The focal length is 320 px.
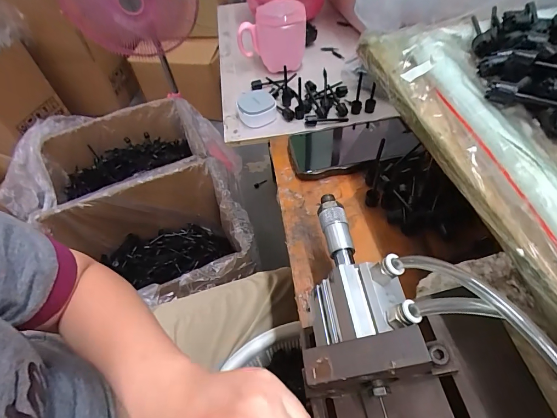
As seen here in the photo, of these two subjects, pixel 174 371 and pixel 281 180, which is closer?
pixel 174 371

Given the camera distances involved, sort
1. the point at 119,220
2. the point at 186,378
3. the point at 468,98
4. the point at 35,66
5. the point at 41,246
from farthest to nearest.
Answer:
the point at 35,66 > the point at 119,220 > the point at 41,246 > the point at 468,98 > the point at 186,378

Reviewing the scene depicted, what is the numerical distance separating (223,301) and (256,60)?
41.1 cm

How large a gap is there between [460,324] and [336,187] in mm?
199

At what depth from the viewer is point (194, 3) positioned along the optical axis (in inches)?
32.56

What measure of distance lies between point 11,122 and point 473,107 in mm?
1900

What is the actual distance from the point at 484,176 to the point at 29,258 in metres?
0.333

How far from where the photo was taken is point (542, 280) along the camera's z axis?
161mm

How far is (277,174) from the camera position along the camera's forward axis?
41.0 centimetres

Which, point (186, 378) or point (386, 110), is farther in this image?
point (386, 110)

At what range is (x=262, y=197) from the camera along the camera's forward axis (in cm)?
131.2

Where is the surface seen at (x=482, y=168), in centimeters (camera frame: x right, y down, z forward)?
(13.0, -2.6, 20.4)

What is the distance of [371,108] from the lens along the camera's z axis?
1.550 feet

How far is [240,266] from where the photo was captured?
635 mm

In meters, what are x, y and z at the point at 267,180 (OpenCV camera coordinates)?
(-0.046, -0.117, 1.310)

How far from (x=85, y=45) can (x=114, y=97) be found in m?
0.278

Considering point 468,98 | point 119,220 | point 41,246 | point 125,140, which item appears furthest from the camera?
point 125,140

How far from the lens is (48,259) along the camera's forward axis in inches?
10.54

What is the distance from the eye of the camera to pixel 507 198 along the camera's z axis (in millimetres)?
188

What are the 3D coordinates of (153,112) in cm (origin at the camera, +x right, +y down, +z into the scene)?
(-39.4, -30.4, 101.4)

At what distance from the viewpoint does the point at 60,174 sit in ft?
3.321

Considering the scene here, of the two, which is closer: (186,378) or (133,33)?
(186,378)

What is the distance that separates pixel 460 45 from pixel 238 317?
1.386ft
